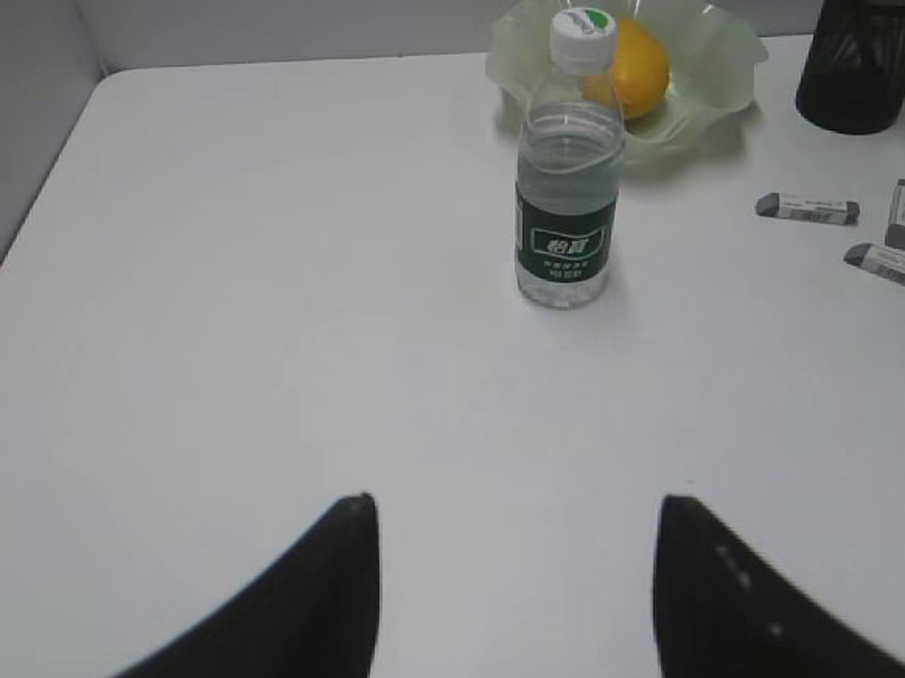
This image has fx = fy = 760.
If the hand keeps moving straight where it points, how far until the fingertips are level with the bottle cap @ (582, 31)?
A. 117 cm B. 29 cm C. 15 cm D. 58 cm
B
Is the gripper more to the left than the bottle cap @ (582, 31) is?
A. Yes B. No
A
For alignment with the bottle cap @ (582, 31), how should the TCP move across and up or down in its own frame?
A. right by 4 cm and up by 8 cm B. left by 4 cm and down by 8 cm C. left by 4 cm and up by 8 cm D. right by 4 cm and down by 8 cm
A
